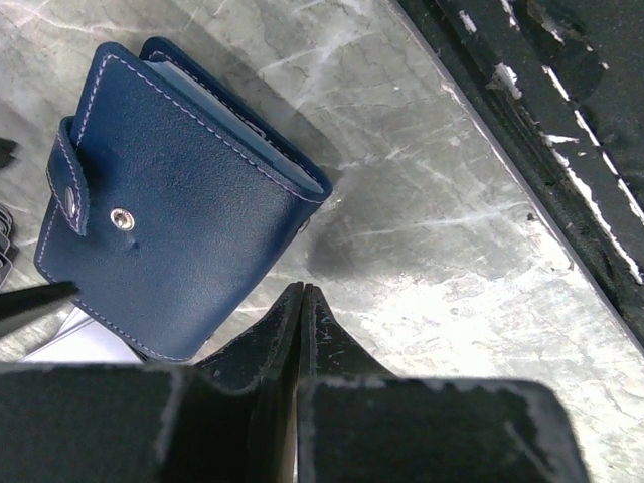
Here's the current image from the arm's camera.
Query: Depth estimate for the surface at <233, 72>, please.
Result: 13.4 centimetres.
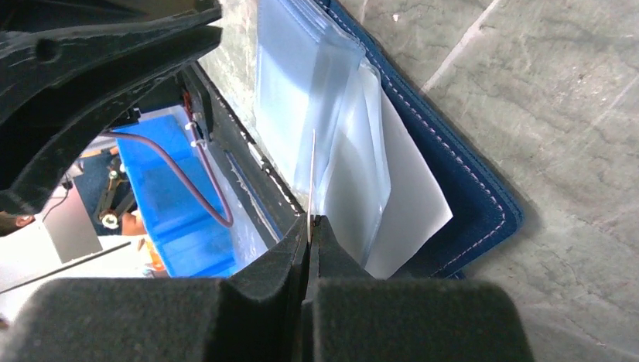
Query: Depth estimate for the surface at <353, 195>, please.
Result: 14.5 centimetres.
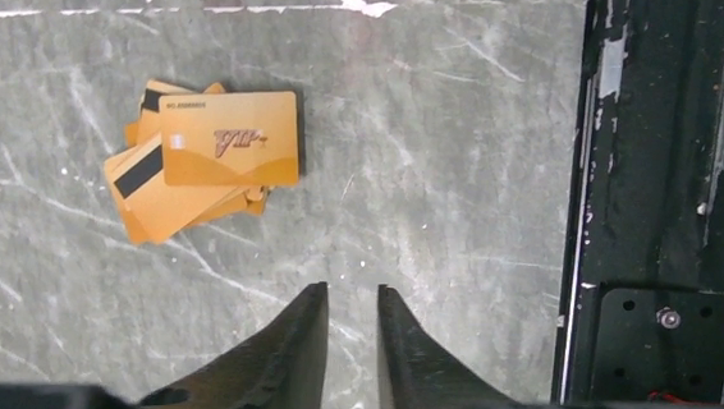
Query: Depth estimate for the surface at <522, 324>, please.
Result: 32.3 centimetres.
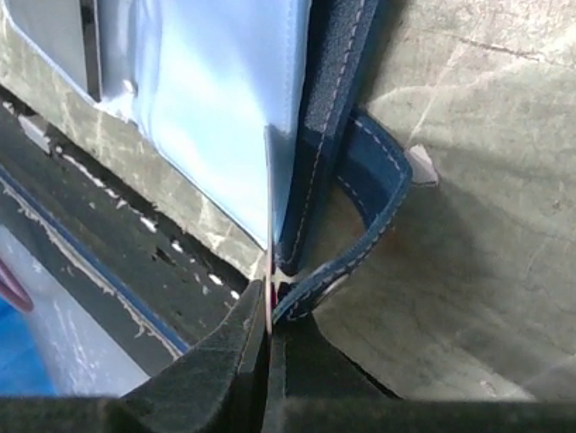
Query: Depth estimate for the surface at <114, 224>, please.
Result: 26.6 centimetres.
